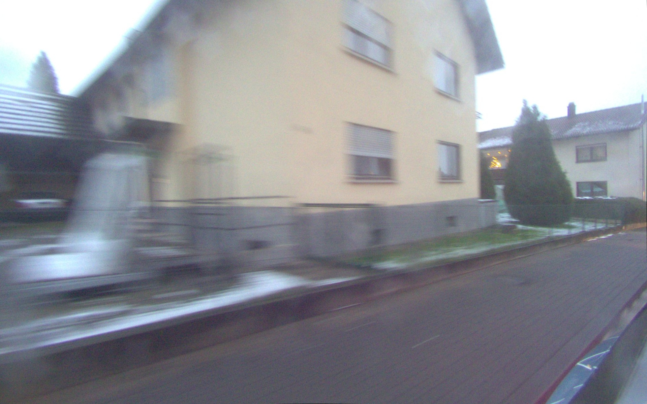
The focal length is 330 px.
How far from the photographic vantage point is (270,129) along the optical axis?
6.71m

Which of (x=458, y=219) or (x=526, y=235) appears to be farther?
(x=458, y=219)

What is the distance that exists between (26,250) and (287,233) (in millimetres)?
5394

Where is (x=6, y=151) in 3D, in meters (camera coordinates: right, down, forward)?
(-13.51, -1.93, 14.46)

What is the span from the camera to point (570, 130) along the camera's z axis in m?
27.4

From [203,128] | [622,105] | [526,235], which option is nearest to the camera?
[203,128]

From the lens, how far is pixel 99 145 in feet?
38.6

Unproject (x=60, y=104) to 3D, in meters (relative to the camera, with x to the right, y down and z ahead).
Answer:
(-12.28, -4.27, 15.85)

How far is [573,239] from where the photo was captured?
1072 cm

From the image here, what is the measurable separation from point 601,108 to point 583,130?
639 cm

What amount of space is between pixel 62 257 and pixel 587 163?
32.7 meters

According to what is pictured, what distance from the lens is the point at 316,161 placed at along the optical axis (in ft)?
22.3

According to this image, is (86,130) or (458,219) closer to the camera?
(458,219)

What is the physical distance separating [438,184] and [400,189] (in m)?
2.36

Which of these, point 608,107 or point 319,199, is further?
point 608,107

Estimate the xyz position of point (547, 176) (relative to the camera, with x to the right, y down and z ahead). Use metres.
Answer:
(10.08, -0.93, 14.81)

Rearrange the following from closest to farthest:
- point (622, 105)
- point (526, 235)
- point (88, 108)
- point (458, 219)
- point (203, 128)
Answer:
point (203, 128) → point (526, 235) → point (458, 219) → point (88, 108) → point (622, 105)

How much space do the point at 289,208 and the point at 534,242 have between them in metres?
6.72

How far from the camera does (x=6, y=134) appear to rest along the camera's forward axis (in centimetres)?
1316

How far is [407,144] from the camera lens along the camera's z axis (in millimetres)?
9372

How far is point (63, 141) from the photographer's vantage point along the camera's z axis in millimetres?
15872

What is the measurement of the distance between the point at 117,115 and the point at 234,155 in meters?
9.31

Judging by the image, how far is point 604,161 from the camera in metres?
25.2
